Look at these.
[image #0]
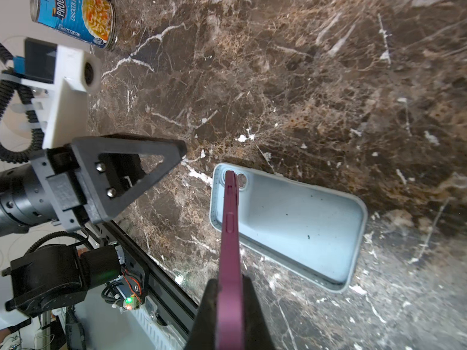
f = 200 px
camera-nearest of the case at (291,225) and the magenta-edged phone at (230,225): The magenta-edged phone
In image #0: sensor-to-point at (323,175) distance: 16.9 centimetres
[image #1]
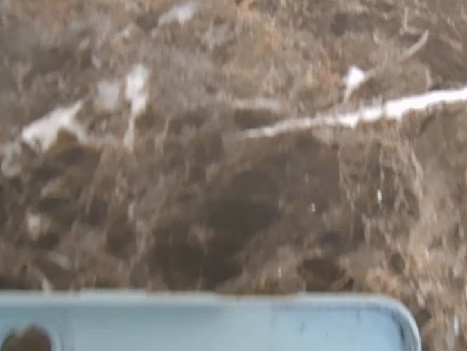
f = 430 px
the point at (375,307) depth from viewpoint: 13.3 centimetres
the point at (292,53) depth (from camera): 15.9 centimetres
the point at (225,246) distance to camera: 14.2 centimetres
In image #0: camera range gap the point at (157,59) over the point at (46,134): 14.1 centimetres
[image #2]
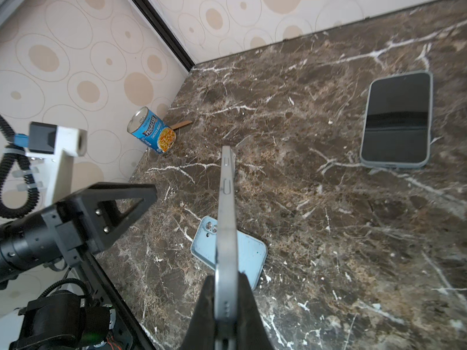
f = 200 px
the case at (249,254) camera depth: 32.7 centimetres
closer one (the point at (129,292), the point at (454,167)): The point at (454,167)
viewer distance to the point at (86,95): 57.0 centimetres
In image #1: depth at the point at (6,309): 13.6 centimetres
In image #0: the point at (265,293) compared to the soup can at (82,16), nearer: The point at (265,293)
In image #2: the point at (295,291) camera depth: 27.3 centimetres
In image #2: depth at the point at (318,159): 33.8 centimetres
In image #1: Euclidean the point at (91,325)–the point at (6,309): 2.4 centimetres
